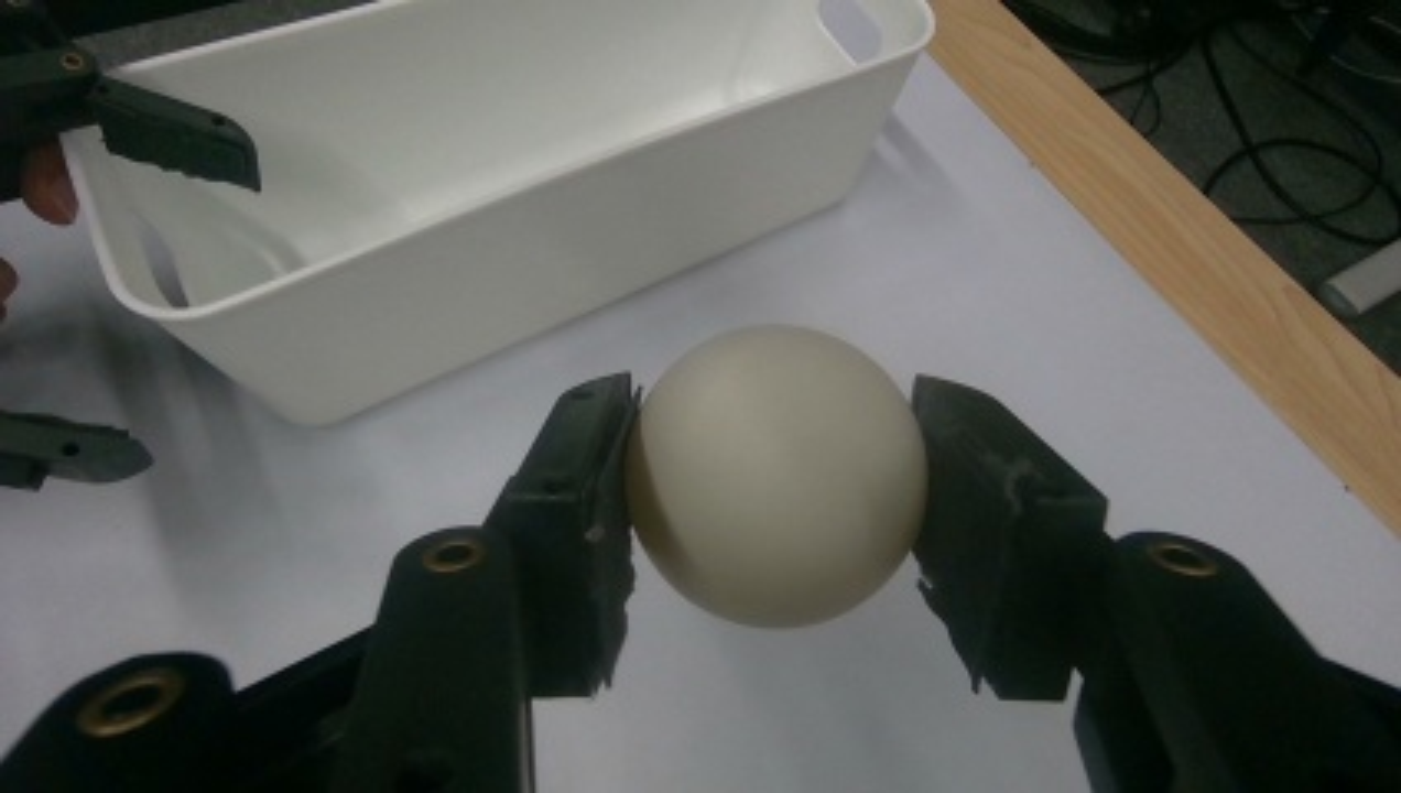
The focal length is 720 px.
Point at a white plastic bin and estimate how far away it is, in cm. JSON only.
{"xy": [527, 150], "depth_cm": 32.7}
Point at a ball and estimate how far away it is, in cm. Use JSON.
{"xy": [774, 444], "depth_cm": 8.4}
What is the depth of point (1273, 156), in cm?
128.3
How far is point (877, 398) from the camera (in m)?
0.091
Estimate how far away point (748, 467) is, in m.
0.084
